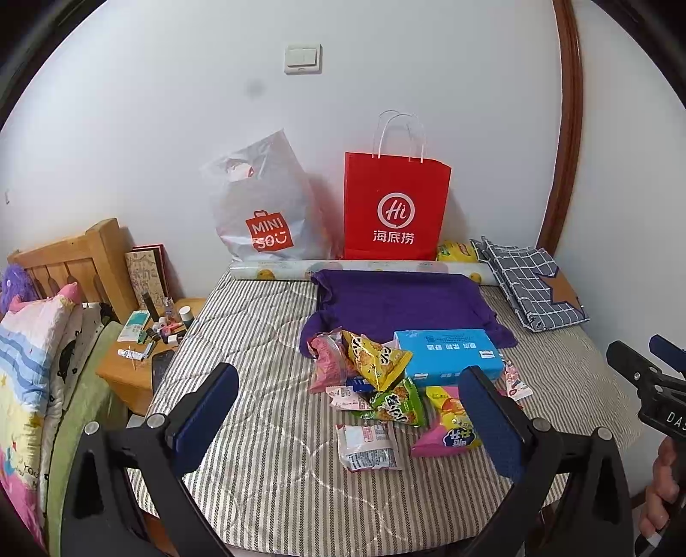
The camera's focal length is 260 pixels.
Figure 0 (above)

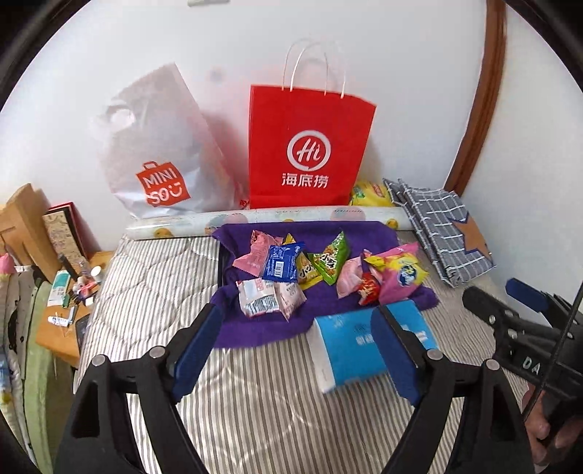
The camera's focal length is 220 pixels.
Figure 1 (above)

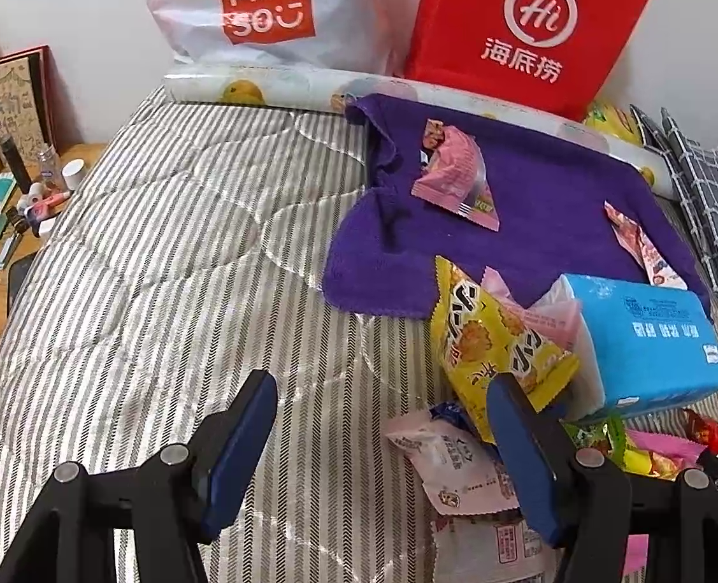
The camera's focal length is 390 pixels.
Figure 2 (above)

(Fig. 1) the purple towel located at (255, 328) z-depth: 25.9 centimeters
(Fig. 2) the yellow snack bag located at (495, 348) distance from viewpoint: 16.8 centimeters
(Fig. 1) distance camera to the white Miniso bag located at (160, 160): 30.7 centimeters
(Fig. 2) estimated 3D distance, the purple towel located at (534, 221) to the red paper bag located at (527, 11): 23.3 centimeters
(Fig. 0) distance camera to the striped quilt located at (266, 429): 28.9 centimeters
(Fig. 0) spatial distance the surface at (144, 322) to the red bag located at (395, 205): 80.8 centimeters
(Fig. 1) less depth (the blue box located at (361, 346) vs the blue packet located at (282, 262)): the blue box
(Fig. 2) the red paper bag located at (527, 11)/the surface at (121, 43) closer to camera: the red paper bag located at (527, 11)
